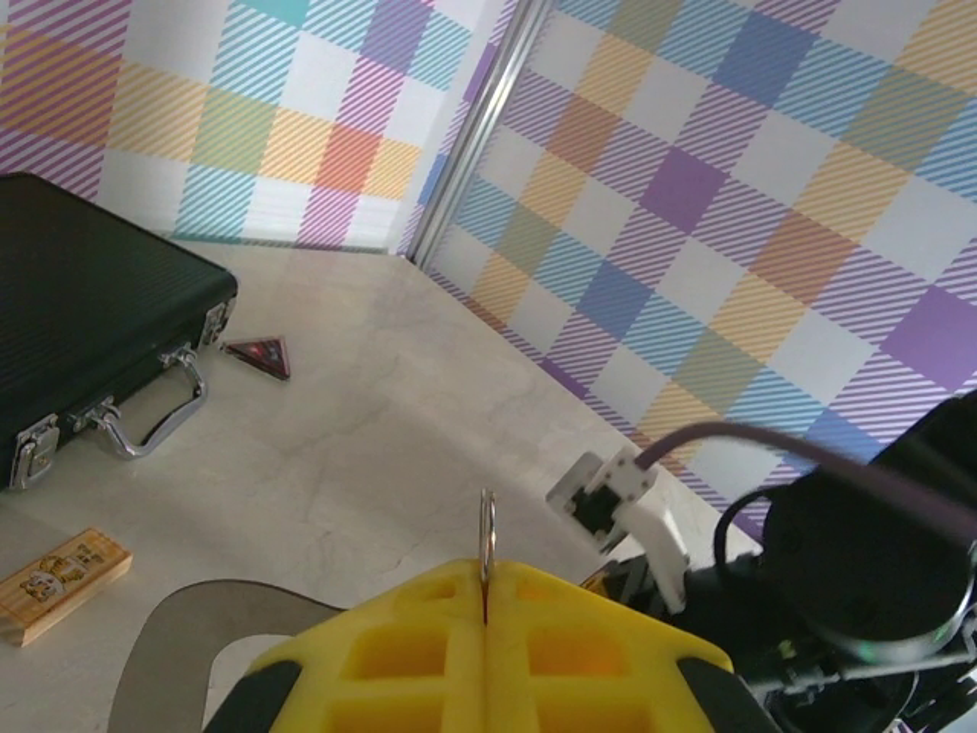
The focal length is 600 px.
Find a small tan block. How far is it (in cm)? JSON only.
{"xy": [54, 581], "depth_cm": 29.1}
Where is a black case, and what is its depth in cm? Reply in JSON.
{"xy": [77, 329], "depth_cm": 37.2}
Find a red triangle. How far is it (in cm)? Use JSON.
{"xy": [257, 356], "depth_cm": 54.2}
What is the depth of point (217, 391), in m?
0.488
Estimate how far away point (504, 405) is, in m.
0.705
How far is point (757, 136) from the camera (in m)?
0.744
